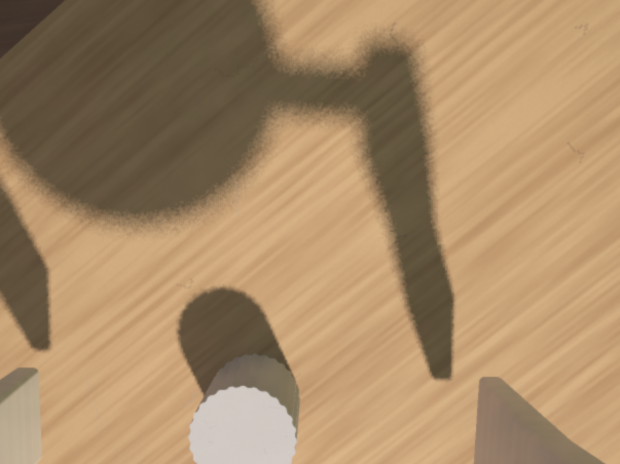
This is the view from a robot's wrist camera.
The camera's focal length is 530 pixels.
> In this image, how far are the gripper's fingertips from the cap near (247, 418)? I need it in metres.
0.003 m
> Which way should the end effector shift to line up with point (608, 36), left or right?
right
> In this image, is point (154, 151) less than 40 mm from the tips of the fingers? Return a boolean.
false
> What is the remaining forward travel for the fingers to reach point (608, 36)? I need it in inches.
0.9 in
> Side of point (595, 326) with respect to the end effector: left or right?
right
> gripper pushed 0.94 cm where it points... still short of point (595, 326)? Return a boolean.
true
